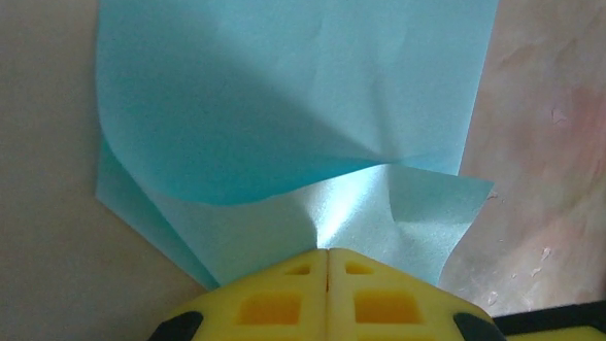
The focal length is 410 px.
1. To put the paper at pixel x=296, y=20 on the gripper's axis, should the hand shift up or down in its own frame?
Up
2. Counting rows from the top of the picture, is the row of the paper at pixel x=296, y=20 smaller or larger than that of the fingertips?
Smaller
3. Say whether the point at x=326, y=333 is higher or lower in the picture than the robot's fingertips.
Lower
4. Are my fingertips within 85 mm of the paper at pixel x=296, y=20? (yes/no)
Yes
